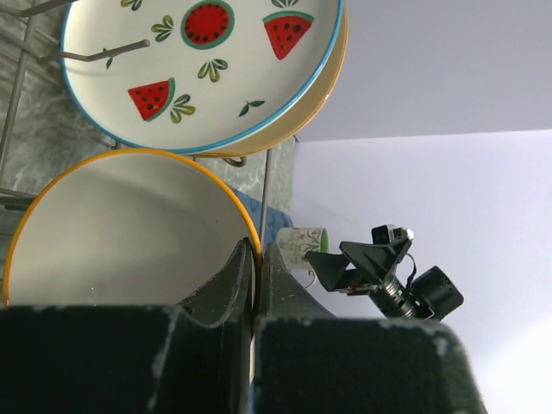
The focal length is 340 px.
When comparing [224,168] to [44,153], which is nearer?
[44,153]

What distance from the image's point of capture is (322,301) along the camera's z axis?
0.893m

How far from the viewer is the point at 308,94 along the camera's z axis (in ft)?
0.770

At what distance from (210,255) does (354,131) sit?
0.821 metres

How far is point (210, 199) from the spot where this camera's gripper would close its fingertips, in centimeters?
3.6

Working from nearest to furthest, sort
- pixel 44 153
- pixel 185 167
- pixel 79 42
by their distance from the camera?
pixel 185 167 < pixel 79 42 < pixel 44 153

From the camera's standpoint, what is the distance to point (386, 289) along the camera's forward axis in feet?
1.765

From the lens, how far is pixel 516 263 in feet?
2.541

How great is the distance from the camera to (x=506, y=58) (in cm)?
58.7

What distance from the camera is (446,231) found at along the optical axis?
0.838 metres

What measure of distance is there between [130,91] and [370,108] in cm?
66.1

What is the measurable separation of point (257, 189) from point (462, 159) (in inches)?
21.36

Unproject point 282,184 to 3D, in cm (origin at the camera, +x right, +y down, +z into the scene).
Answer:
(1.9, -6.4, 86.6)

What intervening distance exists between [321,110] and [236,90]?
2.061 ft

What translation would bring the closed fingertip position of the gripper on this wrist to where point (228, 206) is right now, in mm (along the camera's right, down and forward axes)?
(-16, -19, 8)

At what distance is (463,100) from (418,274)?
419 mm

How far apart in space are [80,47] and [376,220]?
30.97 inches

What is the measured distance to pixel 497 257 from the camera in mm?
790

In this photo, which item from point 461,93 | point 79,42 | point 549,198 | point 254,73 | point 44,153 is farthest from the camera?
point 549,198

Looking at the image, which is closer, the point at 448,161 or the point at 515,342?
the point at 515,342

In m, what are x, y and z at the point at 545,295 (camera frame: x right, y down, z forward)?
(0.604, 0.192, 0.744)

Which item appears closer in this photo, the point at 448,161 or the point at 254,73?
the point at 254,73

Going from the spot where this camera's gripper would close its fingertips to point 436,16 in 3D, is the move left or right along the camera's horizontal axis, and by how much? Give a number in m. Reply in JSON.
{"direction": "right", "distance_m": 0.254}

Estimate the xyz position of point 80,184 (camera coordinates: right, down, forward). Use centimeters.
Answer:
(-8.9, -1.2, 15.4)

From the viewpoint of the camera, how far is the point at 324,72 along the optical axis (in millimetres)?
235

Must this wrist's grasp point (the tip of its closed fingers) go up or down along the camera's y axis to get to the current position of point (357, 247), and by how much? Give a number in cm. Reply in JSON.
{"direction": "down", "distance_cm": 3.8}

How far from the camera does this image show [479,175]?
32.81 inches
